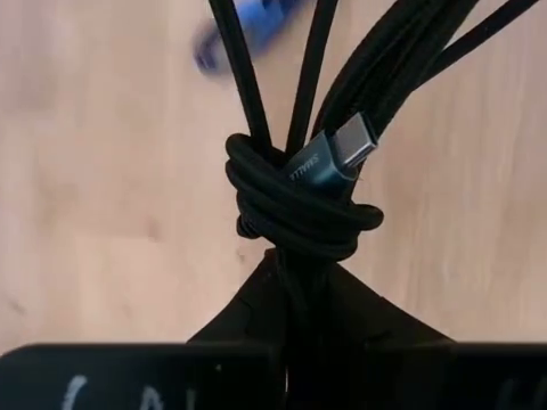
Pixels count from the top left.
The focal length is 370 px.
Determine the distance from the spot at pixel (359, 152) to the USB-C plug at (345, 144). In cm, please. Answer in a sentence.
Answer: Going straight from the spot at pixel (359, 152) to the USB-C plug at (345, 144) covers 0.4 cm.
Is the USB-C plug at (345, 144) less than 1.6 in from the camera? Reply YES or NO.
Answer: NO
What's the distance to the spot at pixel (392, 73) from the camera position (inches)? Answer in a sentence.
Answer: The spot at pixel (392, 73) has a depth from the camera of 3.4 in.
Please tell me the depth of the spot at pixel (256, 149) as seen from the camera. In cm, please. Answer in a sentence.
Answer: The range from the camera to the spot at pixel (256, 149) is 9.4 cm.
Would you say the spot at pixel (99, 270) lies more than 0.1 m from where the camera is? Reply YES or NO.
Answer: YES
